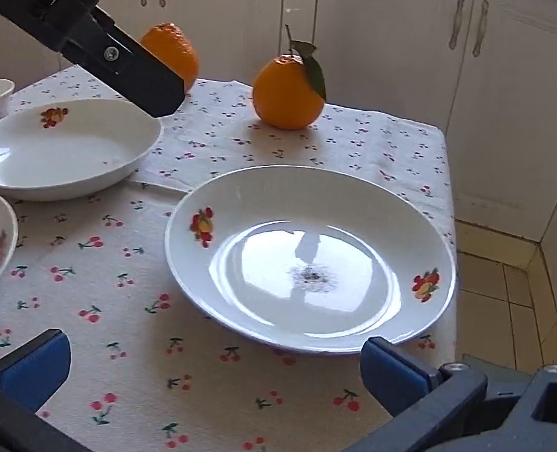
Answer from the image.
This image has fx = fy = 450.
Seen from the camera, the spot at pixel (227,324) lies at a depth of 8 inches.
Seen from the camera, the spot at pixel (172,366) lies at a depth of 9 inches.
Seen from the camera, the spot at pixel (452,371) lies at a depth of 4 inches.
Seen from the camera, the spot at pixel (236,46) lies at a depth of 45 inches.
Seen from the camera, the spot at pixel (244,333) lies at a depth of 8 inches.
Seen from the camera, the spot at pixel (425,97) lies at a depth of 42 inches.
